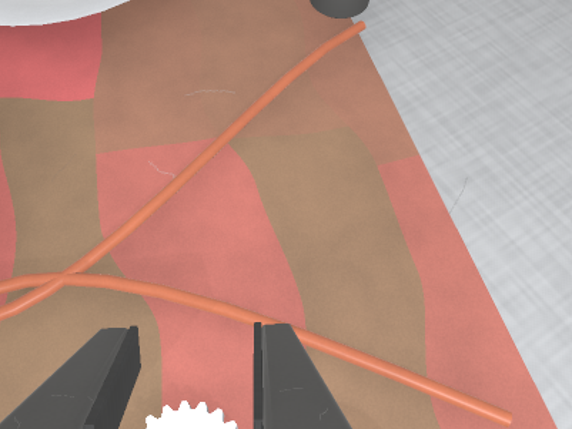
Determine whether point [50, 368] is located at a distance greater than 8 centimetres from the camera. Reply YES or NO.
YES

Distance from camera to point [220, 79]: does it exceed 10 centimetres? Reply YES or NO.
YES

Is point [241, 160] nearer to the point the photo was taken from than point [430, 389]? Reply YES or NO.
NO

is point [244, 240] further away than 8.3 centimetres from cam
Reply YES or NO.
YES

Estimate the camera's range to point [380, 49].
26.3 centimetres

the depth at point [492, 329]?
19.5 centimetres

